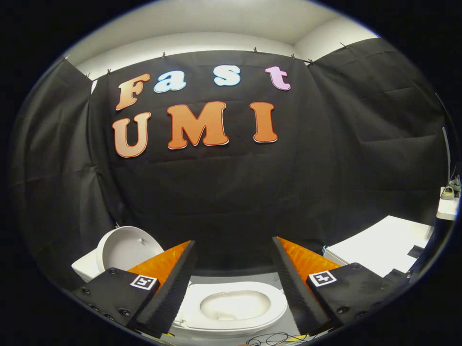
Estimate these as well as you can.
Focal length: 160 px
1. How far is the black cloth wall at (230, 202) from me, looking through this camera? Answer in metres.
1.039
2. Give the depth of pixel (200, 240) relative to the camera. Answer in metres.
1.063
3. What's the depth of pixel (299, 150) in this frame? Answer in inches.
41.1
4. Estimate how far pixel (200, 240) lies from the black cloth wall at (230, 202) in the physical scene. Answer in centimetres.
42.3
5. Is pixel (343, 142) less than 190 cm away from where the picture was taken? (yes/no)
yes
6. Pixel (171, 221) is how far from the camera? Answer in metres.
1.030
